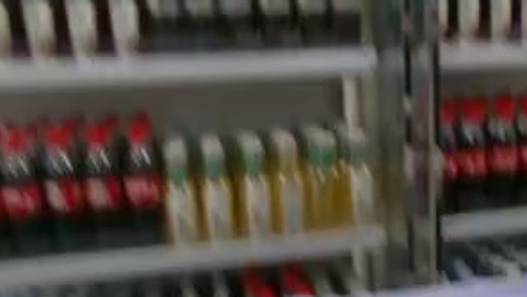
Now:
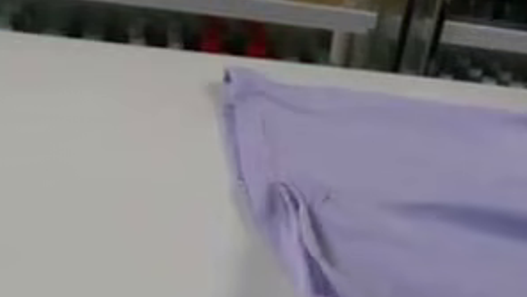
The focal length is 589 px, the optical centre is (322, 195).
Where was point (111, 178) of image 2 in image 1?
out of view
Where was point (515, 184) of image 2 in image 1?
out of view
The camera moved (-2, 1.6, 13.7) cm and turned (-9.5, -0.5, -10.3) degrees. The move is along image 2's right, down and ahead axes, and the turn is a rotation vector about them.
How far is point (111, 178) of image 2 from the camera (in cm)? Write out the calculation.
Same point in image 1: out of view, so can't triangulate
Estimated depth ≈ 29.6 cm
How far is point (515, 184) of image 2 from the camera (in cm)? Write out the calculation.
Same point in image 1: out of view, so can't triangulate
Estimated depth ≈ 36.8 cm
